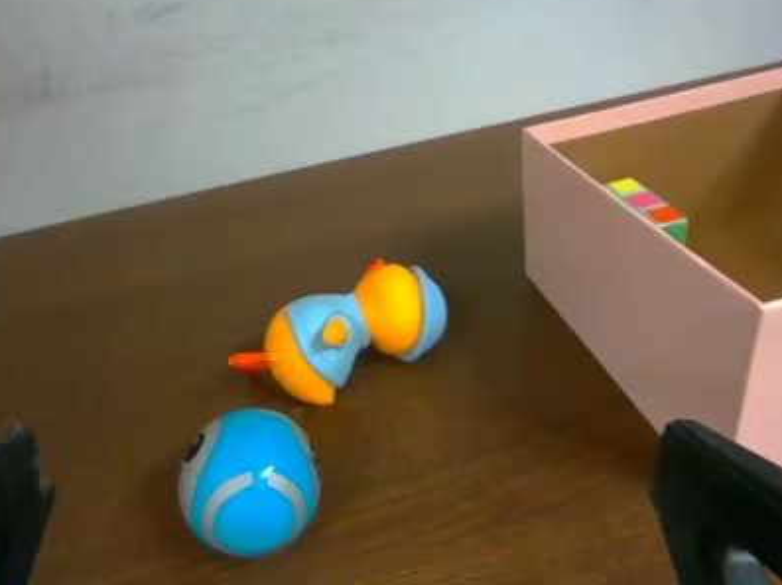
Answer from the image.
Splitting the picture with one vertical line so the blue ball toy at (247, 473) and the orange-and-blue duck toy at (387, 318) land on different sides, which side gets the blue ball toy at (247, 473): left or right?
Left.
Sweeping your gaze up the frame from its lower edge, which would you notice first, the blue ball toy at (247, 473) or the orange-and-blue duck toy at (387, 318)?
The blue ball toy.
Trading the positions of the orange-and-blue duck toy at (387, 318) and the blue ball toy at (247, 473), which of them, the orange-and-blue duck toy at (387, 318) or the blue ball toy at (247, 473), moves to the right?
The blue ball toy.
